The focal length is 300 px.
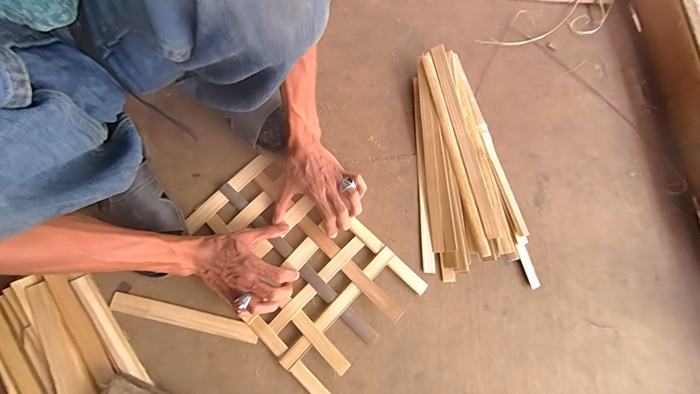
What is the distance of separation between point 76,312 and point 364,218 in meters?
0.445

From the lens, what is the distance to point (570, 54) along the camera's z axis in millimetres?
563

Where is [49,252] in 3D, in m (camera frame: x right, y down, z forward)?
(-0.294, 0.054, 0.298)

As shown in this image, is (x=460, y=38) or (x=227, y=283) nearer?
(x=227, y=283)

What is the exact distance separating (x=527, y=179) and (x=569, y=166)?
0.259 feet

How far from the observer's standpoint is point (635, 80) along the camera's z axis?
0.551 meters

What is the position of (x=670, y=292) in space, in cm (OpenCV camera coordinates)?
(50.4, 15.0, 47.8)

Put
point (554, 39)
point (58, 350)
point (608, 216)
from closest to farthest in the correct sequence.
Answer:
point (58, 350) < point (608, 216) < point (554, 39)

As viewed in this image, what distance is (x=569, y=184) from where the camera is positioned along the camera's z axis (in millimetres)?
512

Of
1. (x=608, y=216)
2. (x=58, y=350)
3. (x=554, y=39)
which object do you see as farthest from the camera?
(x=554, y=39)

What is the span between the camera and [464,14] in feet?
1.927

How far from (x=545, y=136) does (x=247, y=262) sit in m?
0.535

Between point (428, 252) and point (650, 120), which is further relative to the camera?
point (650, 120)

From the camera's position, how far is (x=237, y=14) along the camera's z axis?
155 millimetres

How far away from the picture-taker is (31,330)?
1.395 feet

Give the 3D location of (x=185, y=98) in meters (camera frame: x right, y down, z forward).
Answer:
(-0.297, -0.178, 0.548)

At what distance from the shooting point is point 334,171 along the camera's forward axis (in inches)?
18.97

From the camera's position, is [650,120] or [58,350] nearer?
[58,350]

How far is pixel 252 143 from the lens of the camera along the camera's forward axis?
1.640 ft

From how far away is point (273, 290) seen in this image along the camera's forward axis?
420 millimetres

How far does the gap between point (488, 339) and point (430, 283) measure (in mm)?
116

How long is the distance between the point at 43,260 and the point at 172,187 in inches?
8.80

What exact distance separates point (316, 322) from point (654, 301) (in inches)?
20.67
